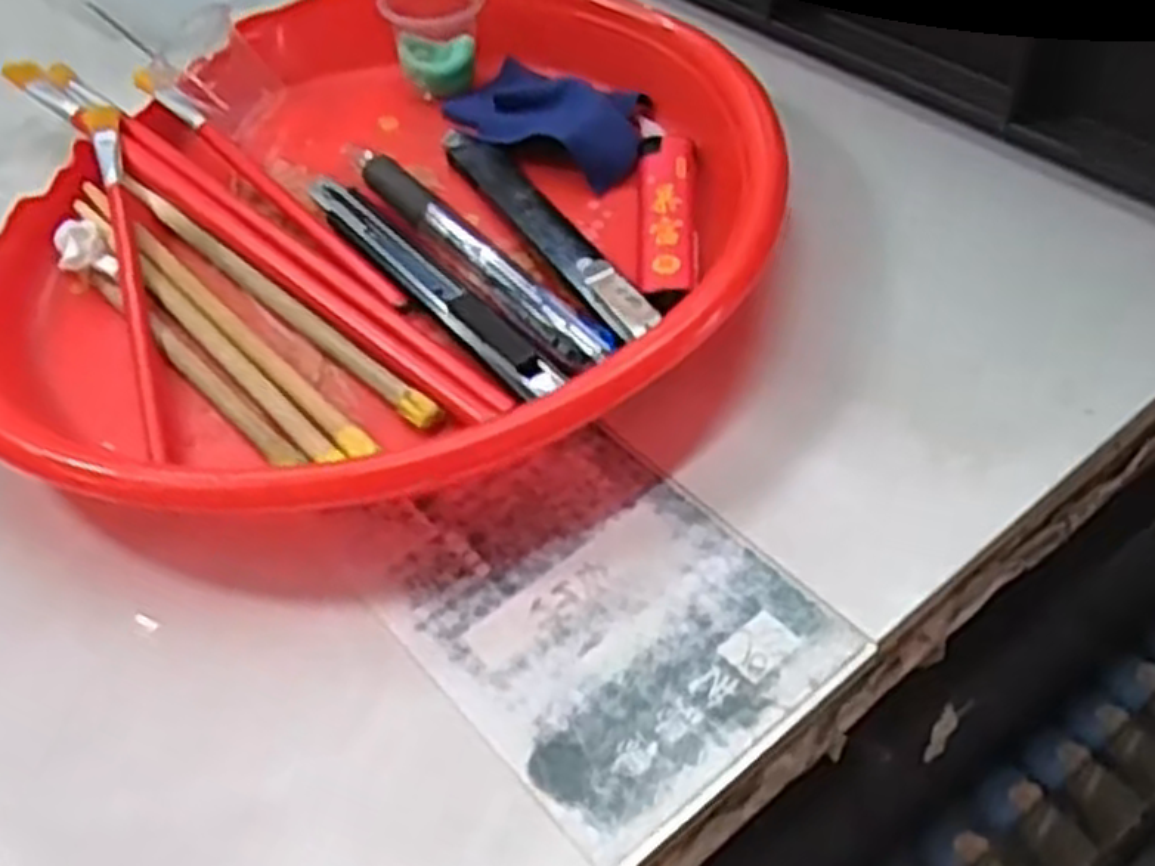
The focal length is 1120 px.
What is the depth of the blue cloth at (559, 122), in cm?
39.6
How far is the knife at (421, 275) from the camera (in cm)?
34.0
